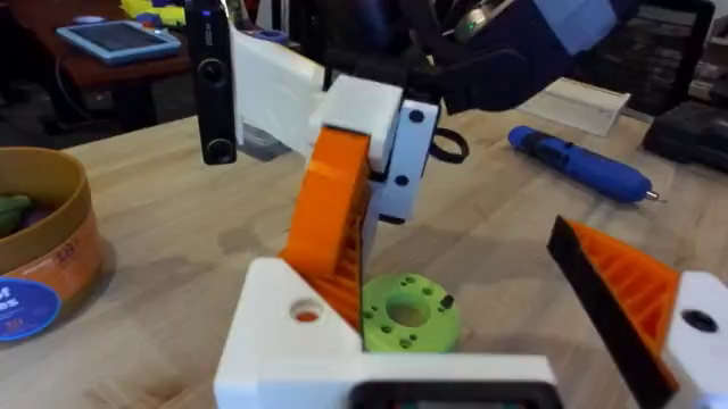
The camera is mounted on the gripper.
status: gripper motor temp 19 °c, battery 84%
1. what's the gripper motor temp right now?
19 °c
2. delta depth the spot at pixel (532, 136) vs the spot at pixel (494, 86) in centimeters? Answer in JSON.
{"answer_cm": 38.1}
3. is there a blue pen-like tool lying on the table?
yes, there is
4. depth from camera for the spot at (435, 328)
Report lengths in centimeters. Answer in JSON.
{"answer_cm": 33.6}
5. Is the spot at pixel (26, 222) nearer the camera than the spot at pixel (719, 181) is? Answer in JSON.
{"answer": true}
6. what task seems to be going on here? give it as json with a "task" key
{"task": "robot grippers working around a green disc on a table"}
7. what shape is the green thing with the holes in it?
it's a round disc with a bigger hole in the middle.
